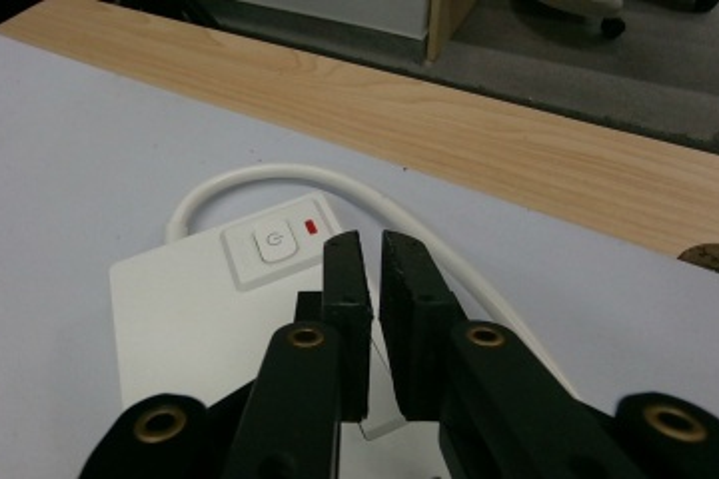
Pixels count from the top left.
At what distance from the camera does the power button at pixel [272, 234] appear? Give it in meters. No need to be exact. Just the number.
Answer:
0.16
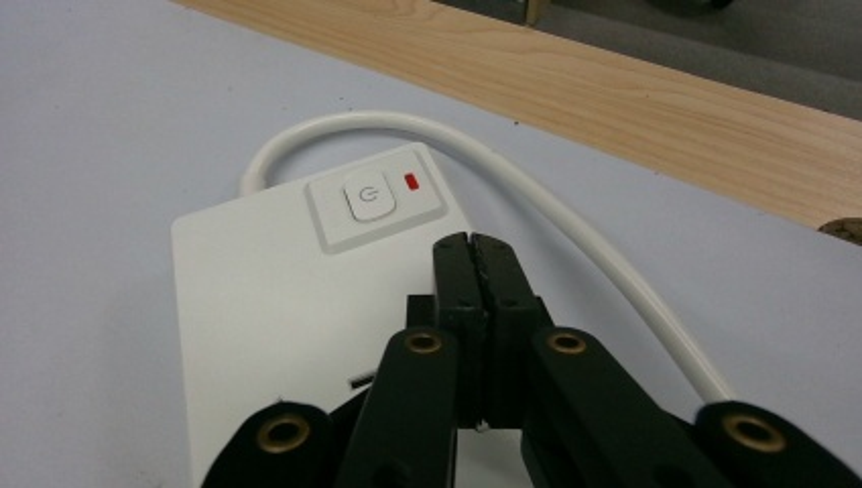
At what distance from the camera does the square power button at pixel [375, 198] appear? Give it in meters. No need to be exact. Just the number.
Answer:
0.13
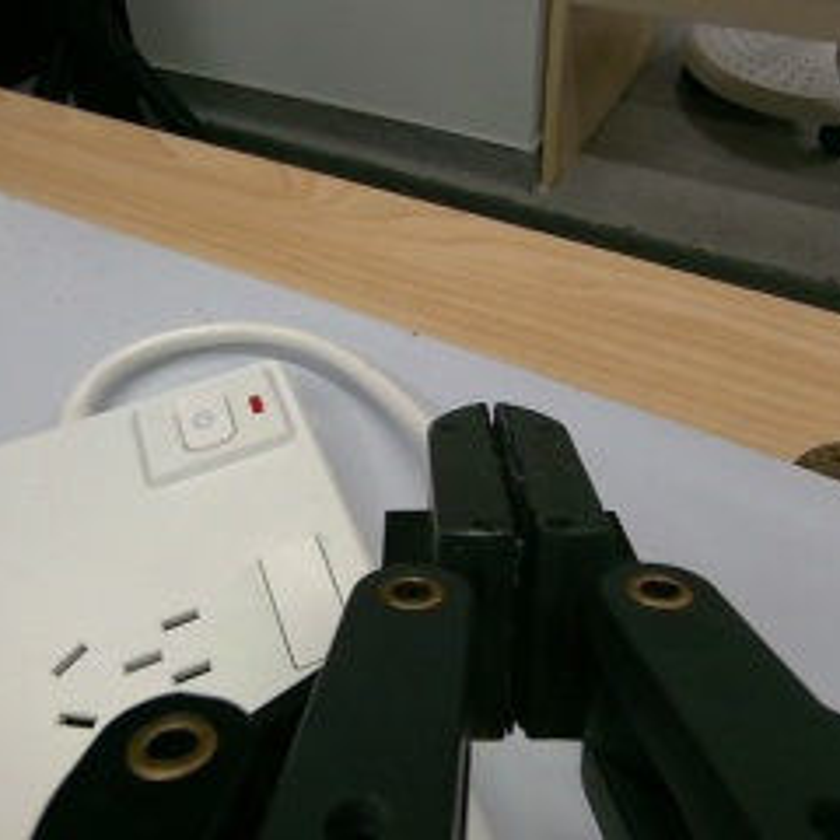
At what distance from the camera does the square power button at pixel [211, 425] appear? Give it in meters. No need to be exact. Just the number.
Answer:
0.20
